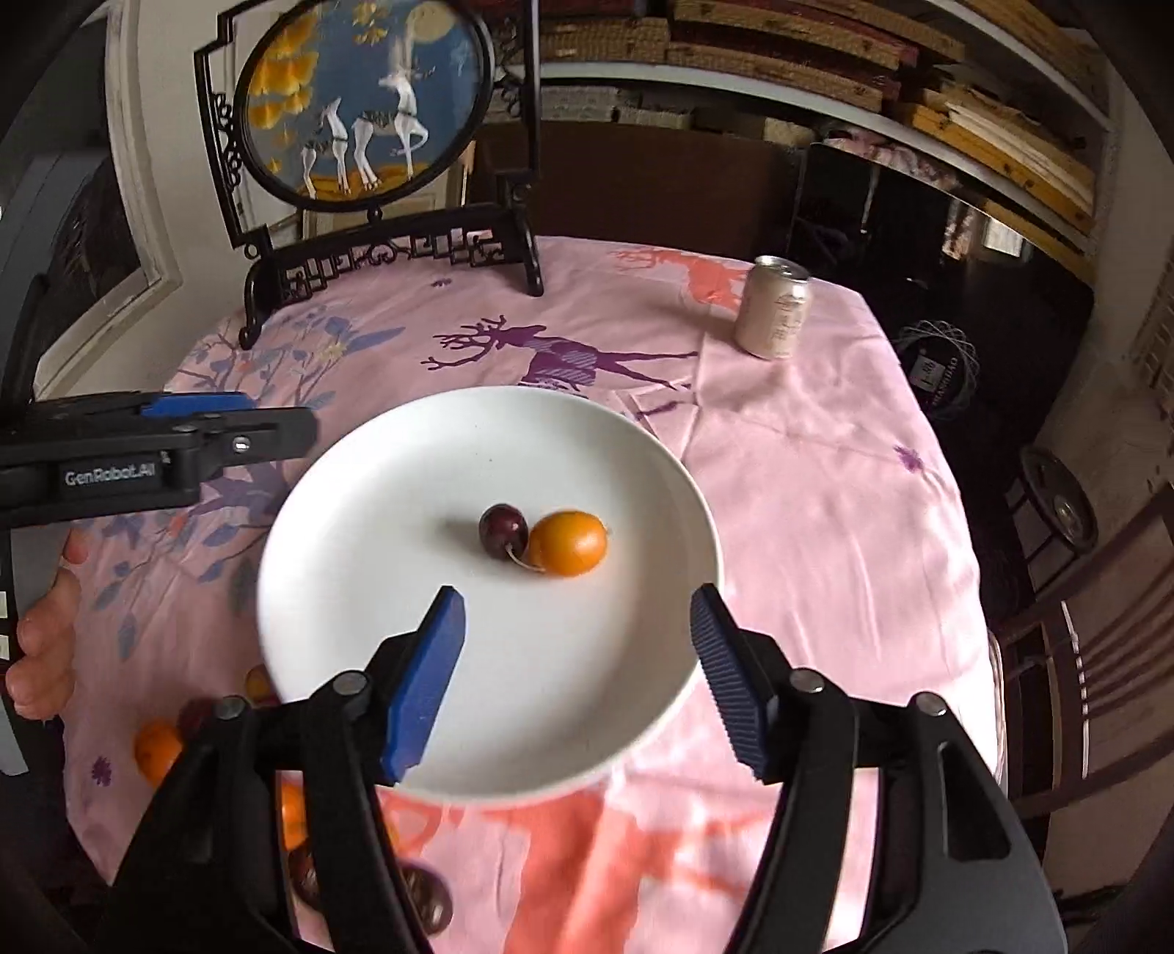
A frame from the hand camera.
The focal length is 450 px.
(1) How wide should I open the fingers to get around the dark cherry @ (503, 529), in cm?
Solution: 2.8 cm
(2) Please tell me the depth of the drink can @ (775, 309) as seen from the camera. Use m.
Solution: 0.358 m
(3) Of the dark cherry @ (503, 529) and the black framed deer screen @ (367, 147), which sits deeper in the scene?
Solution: the black framed deer screen
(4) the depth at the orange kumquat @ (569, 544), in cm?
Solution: 22.7 cm
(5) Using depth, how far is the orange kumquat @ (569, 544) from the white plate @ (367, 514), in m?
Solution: 0.135 m
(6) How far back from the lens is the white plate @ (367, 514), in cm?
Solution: 26.5 cm
